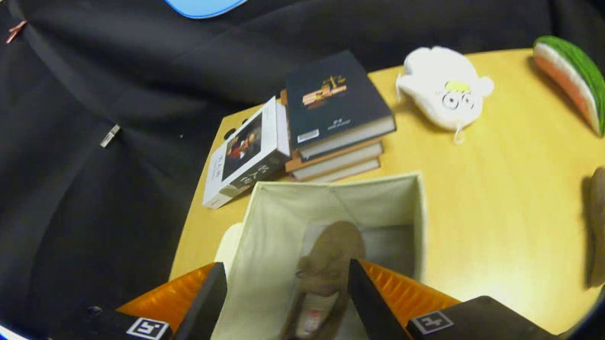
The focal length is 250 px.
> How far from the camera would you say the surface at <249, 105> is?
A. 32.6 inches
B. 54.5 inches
A
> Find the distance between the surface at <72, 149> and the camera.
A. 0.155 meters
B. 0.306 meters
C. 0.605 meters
C
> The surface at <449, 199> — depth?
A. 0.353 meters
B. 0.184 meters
A
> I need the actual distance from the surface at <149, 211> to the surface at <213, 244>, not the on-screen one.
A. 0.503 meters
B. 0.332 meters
A
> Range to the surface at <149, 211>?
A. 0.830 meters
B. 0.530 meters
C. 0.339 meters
A
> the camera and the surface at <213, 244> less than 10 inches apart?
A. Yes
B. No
B
